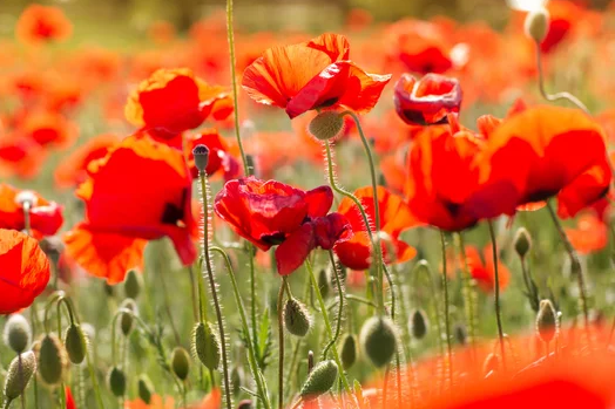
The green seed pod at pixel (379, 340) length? 0.7 inches.
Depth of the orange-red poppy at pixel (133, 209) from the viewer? 26.0 inches.
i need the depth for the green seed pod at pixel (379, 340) 20.8 inches.
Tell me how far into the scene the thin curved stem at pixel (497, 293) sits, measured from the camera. 24.4 inches.
